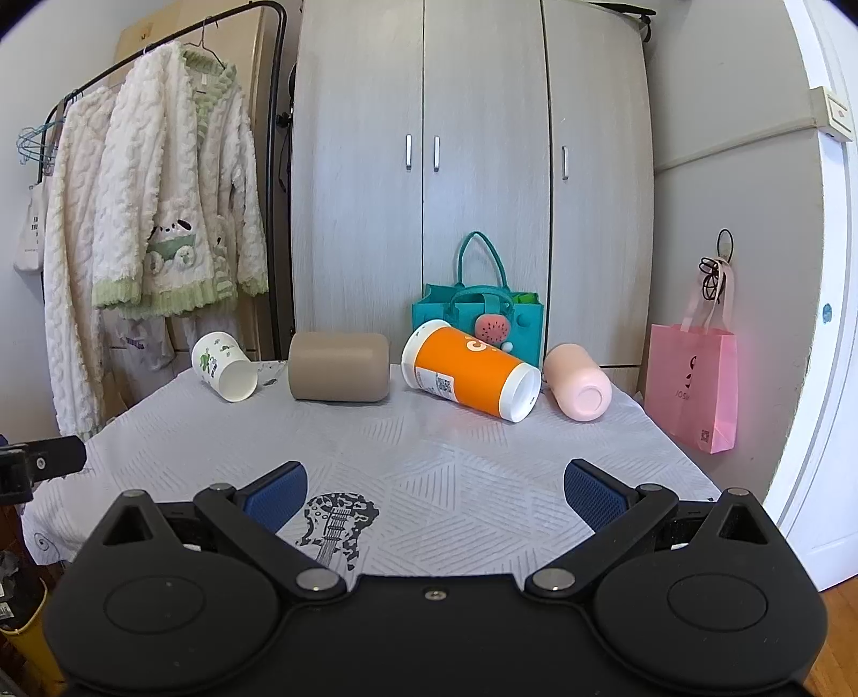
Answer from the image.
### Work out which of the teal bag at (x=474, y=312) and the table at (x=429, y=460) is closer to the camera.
The table.

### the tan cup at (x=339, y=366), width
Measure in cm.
7.5 cm.

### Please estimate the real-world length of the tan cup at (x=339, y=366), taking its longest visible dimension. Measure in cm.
10.8 cm.

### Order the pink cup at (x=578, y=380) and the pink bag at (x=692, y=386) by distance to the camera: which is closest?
The pink cup.

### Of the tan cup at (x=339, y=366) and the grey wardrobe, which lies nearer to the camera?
The tan cup.

